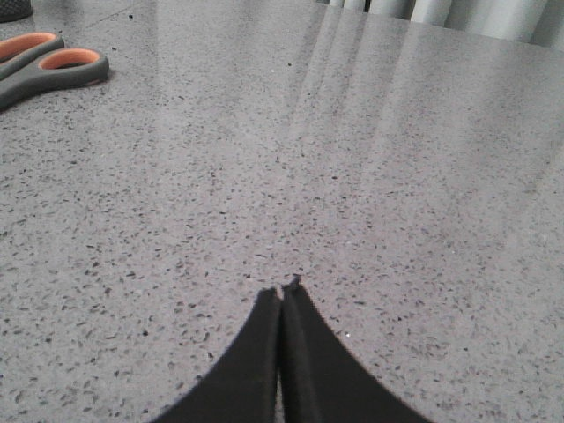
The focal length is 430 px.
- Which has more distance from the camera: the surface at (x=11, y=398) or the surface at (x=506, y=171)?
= surface at (x=506, y=171)
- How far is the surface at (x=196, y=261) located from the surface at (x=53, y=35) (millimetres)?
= 242
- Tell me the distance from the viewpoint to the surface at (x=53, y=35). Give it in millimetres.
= 319
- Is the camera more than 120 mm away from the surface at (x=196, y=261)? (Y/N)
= Y
